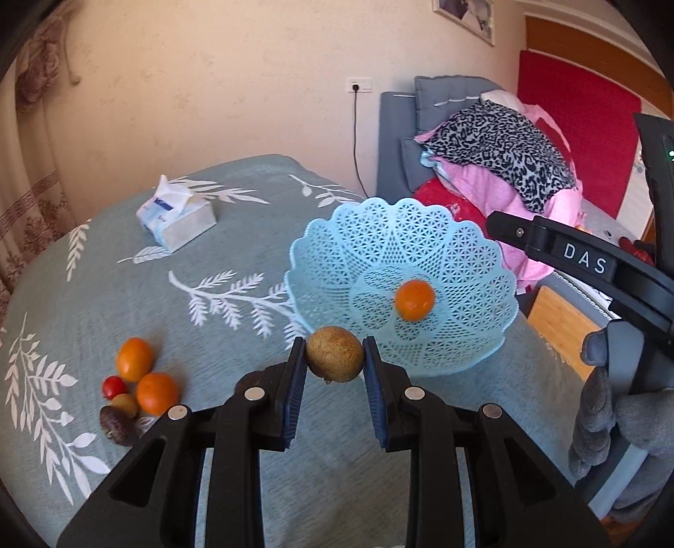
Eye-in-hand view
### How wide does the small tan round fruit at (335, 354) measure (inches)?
1.0

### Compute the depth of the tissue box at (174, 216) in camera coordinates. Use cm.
30.4

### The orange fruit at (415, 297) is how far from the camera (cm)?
22.0

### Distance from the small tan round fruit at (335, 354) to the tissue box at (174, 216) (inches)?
12.7

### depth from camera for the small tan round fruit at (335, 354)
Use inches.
4.1

